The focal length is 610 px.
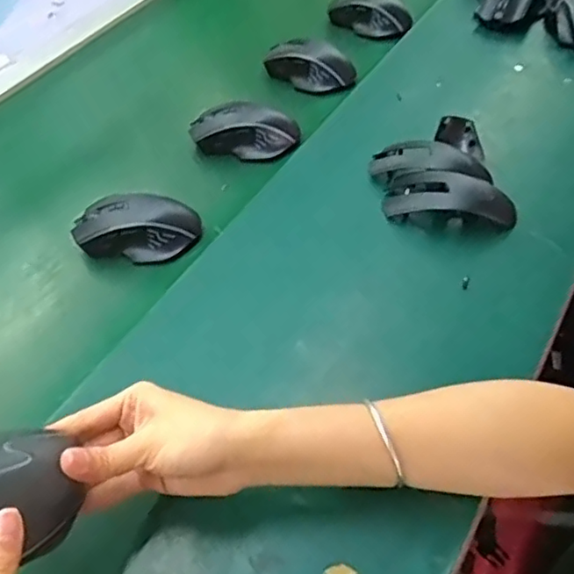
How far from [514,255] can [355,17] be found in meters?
0.473

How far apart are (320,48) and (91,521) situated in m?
0.581

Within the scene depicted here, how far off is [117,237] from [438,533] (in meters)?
0.362

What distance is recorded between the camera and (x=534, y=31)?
82.1 centimetres

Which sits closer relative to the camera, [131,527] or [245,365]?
[131,527]

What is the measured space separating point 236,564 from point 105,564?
0.266 ft

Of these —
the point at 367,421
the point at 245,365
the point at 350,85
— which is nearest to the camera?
the point at 367,421

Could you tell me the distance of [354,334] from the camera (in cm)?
50.3

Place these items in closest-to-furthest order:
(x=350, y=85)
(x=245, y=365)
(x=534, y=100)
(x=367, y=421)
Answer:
1. (x=367, y=421)
2. (x=245, y=365)
3. (x=534, y=100)
4. (x=350, y=85)

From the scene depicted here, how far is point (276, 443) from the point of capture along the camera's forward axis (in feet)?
1.214

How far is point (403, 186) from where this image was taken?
59.5cm

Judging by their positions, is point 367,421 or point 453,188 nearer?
point 367,421

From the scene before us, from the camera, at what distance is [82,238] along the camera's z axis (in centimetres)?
56.0

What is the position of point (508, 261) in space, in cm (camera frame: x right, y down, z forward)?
(19.7, -2.2, 54.5)

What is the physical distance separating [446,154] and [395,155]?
0.051 metres

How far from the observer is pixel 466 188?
55.8cm

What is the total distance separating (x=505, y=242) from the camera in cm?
54.6

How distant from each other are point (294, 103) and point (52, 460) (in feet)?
1.835

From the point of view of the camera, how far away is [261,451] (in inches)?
14.49

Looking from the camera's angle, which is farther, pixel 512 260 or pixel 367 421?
pixel 512 260

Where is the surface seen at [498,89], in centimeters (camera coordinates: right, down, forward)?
(24.3, -22.6, 70.0)

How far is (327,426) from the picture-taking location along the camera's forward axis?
1.238ft

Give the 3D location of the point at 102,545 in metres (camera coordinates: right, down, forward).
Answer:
(-0.116, 0.162, 0.384)
